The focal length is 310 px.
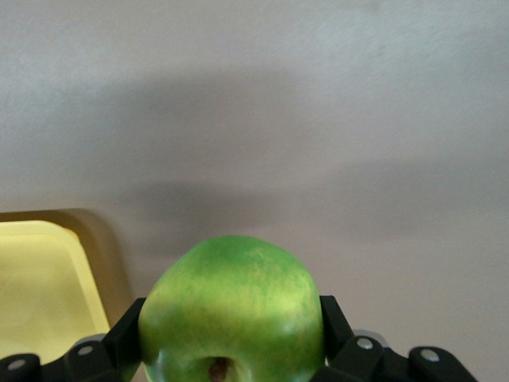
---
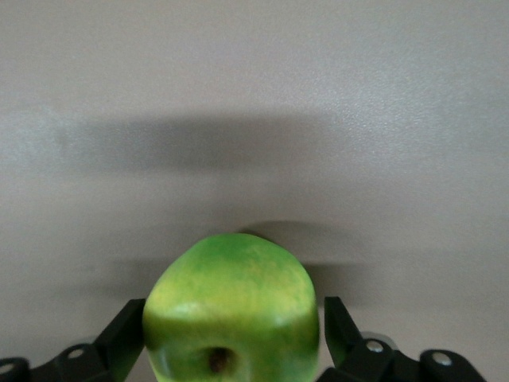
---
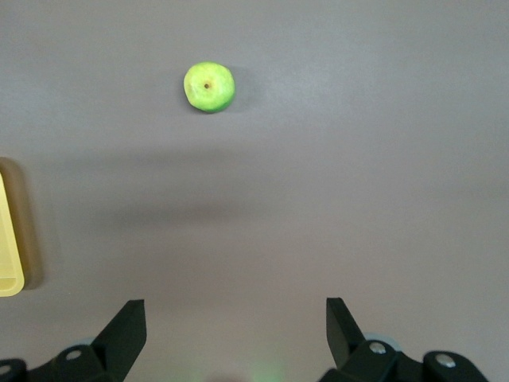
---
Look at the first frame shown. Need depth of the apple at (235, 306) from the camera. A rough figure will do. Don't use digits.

Eleven centimetres

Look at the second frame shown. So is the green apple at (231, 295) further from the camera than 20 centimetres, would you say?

Nope

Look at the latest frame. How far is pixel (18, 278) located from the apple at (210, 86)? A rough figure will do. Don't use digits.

Fifty-one centimetres

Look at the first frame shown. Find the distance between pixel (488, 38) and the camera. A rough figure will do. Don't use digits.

Twenty-three centimetres

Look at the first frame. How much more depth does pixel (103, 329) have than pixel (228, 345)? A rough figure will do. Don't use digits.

Twenty centimetres

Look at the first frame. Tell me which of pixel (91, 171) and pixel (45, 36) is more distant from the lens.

Pixel (91, 171)

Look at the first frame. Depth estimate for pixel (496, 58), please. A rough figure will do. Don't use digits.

Twenty-four centimetres

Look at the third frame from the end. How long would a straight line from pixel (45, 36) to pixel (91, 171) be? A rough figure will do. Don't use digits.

Eleven centimetres

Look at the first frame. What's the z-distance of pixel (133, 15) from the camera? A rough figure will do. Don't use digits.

Twenty-four centimetres

